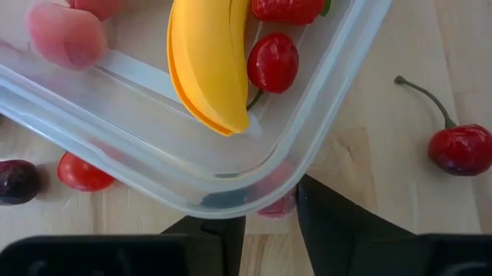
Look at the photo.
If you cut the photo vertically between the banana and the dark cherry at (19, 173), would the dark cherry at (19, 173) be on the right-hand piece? No.
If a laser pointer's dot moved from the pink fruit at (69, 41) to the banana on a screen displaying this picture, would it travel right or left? Right.
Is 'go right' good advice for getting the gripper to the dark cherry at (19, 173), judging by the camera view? No.
